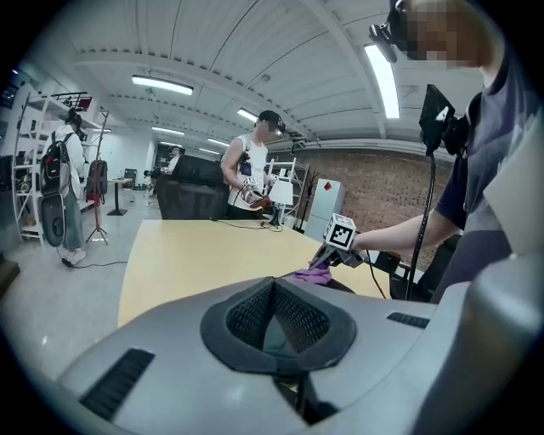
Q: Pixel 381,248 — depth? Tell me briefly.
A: 0.293 m from the camera.
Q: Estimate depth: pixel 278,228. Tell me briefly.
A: Looks like 1.019 m.
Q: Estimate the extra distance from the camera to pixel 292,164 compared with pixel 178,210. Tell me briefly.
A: Around 2.581 m, I think.
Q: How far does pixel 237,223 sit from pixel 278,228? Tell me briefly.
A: My estimate is 0.324 m.
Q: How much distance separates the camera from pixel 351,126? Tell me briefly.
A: Estimated at 2.316 m.
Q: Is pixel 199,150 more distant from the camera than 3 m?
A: yes
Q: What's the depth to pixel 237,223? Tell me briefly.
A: Estimated at 0.887 m.
